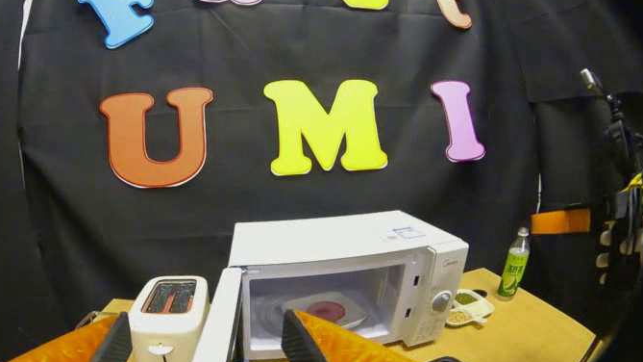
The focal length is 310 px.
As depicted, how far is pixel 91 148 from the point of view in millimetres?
604

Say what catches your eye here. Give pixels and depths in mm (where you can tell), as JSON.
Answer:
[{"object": "open microwave", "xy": [348, 272]}, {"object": "food", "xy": [329, 310], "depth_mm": 569}]

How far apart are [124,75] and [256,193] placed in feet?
1.66

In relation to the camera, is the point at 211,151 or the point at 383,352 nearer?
the point at 383,352

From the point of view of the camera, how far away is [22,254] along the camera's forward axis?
46.8 cm

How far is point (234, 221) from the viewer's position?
0.73 meters

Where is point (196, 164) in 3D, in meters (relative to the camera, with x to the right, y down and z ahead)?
(-0.304, -0.048, 0.707)

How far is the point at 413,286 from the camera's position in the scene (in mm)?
489

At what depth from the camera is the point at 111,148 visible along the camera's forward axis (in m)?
0.63

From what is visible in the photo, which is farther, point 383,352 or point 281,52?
point 281,52

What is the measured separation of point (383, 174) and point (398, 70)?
360 mm

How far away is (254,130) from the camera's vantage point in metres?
0.76

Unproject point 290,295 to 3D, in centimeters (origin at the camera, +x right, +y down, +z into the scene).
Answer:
(-5.2, 27.1, 60.9)

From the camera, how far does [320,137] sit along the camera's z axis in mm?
816

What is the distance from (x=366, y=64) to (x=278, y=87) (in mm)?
285

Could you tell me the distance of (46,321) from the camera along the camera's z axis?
1.627 feet

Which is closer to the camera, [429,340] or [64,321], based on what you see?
[429,340]

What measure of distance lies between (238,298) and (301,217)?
0.48m
